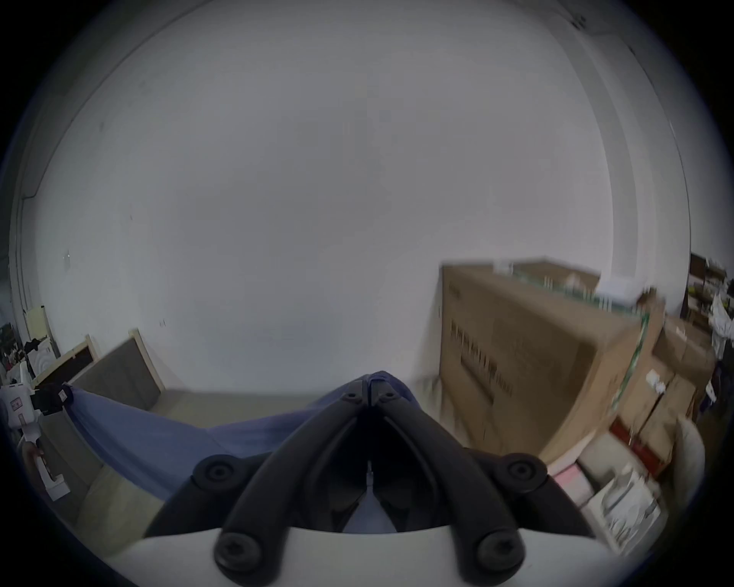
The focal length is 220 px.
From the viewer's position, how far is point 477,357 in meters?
0.539

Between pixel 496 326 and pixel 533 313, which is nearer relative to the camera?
pixel 533 313

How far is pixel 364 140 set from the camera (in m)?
0.607

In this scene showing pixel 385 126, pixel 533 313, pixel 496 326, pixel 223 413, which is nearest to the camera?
pixel 533 313

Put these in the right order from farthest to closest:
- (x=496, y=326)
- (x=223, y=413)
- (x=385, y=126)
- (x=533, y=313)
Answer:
1. (x=223, y=413)
2. (x=385, y=126)
3. (x=496, y=326)
4. (x=533, y=313)

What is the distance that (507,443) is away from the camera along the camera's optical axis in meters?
0.359

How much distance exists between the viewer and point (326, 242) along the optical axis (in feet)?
2.284

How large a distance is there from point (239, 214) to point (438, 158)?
72.2 centimetres

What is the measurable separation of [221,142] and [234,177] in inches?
6.80

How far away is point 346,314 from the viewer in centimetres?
77.4

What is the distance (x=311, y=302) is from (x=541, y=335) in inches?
26.65

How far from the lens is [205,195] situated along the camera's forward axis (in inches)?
23.72

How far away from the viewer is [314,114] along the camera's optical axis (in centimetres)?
56.4

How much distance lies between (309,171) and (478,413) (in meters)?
0.917

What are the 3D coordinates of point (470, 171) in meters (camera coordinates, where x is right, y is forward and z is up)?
(0.375, 0.651, 0.445)

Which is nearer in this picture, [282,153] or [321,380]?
[282,153]

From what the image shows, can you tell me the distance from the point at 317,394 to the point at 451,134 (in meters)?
1.140

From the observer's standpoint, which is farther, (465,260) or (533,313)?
(465,260)

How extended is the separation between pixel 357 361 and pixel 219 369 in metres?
0.639

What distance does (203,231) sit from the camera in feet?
2.095

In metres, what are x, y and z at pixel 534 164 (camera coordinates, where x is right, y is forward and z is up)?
(0.715, 0.634, 0.552)

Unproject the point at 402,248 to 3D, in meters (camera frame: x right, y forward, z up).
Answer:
(0.121, 0.722, 0.153)

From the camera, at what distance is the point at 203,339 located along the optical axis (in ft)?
2.482
